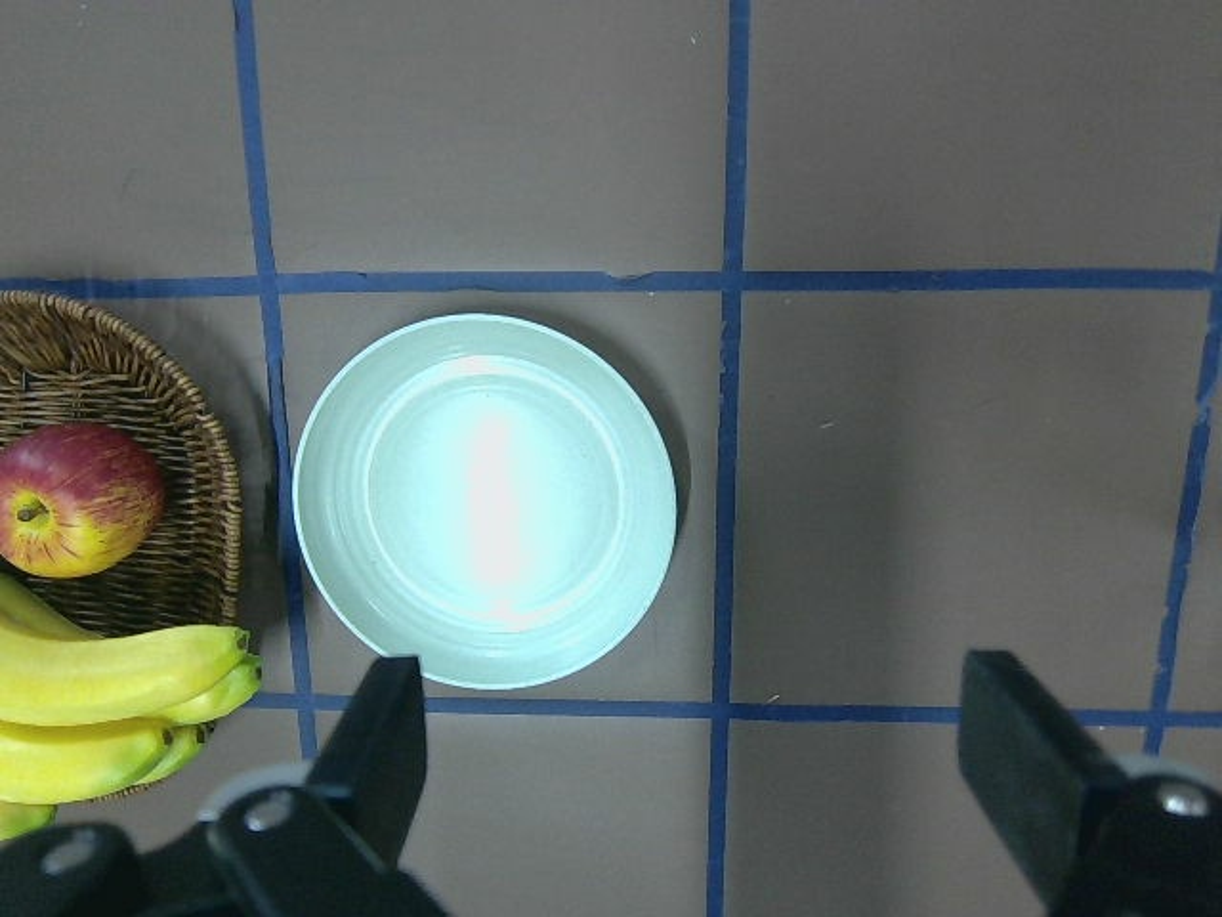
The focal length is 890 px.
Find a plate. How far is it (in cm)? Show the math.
Pixel: (485, 478)
Edges: (294, 502), (674, 502)
Apparent size = 674 - 294 = 380 px
True size: about 19.5 cm
Distance = focal length * true size / apparent size = 890 * 19.5 / 380 = 45.7 cm
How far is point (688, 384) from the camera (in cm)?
46.1
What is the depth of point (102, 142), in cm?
44.9
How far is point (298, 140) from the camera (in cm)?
44.4
